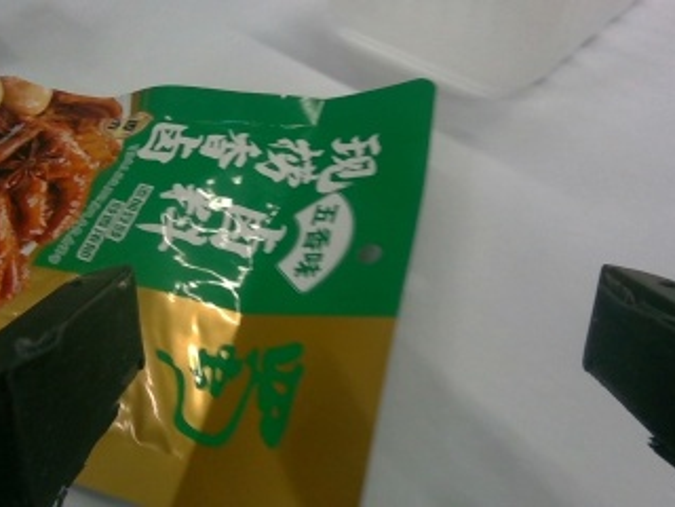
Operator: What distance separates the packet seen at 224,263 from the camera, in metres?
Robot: Looks like 0.159 metres.
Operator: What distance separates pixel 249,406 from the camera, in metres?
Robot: Looks like 0.128 metres.
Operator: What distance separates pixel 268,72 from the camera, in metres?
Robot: Looks like 0.253 metres.
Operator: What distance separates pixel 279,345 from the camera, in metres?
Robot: Looks like 0.137 metres.
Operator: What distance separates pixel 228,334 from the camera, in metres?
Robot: Looks like 0.145 metres.
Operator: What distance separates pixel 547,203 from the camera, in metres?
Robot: Looks like 0.182 metres.
